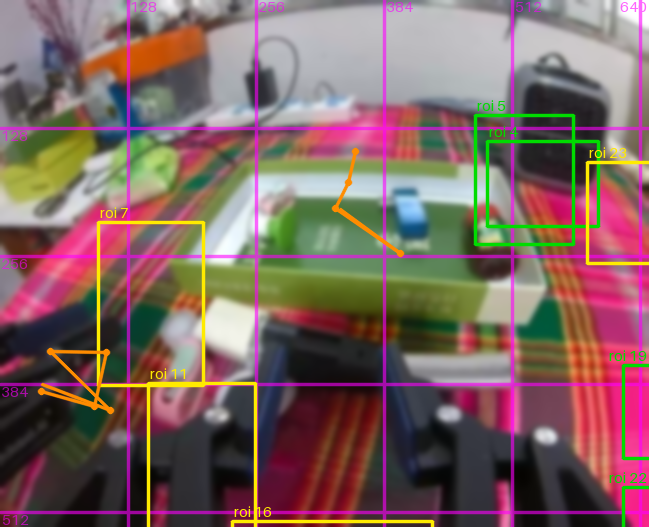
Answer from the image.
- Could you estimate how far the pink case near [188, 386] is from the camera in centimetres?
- That's 15.5 cm.
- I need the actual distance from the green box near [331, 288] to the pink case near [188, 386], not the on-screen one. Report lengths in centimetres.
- It's about 9.7 cm.
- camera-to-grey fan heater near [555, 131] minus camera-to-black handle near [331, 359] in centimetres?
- Roughly 8.9 cm farther from the camera.
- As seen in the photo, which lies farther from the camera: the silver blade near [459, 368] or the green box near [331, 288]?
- The more distant is the green box.
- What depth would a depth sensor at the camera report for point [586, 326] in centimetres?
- 16.6 cm or so.
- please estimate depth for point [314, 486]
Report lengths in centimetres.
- Estimated at 12.8 cm.
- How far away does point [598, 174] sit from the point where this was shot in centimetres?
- 24.6 cm from the camera.
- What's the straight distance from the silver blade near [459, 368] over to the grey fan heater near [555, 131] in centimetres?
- Straight line: 25.5 cm.
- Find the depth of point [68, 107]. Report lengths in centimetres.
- 54.1 cm or so.
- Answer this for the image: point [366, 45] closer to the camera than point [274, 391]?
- no
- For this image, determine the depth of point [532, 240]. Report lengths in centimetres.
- 23.6 cm from the camera.
